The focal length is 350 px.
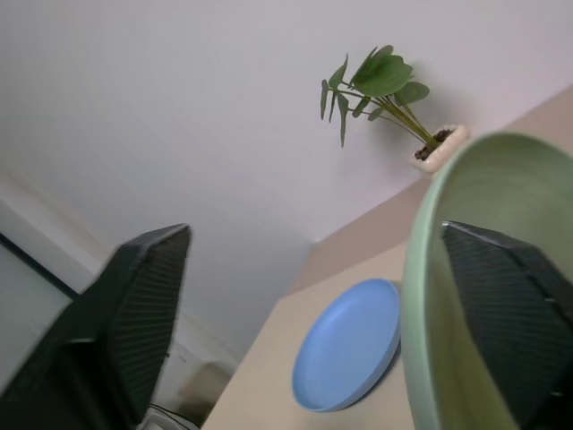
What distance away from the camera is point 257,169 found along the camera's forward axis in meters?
0.878

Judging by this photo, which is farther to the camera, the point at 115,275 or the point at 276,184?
the point at 276,184

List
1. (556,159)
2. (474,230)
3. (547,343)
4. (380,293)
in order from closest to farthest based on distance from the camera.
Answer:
(547,343) → (474,230) → (556,159) → (380,293)

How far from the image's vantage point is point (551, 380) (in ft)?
0.212

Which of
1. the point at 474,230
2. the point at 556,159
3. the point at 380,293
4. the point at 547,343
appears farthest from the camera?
the point at 380,293

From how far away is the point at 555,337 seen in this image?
0.064 m

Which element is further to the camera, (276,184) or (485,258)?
(276,184)

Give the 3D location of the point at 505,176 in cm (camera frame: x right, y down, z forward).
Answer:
(9.4, -1.6, 14.8)

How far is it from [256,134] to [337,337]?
0.498 m

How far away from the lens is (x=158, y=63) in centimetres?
81.6

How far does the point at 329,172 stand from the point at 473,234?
714mm

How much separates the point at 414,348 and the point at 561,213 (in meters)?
0.116

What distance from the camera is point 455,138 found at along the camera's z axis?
0.539 meters

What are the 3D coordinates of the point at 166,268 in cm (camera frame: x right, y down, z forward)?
(-2.7, 1.2, 8.1)

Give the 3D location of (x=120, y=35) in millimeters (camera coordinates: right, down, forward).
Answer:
(-376, -420, 813)

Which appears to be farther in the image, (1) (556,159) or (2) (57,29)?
(2) (57,29)

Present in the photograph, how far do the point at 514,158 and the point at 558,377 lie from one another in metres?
0.109

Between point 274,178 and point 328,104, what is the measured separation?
24.0 cm

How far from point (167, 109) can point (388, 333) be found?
0.746 m

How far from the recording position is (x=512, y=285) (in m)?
0.074

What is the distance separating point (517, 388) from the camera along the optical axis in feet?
0.238

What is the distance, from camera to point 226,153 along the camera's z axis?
88.9 centimetres

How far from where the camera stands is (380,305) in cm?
46.8
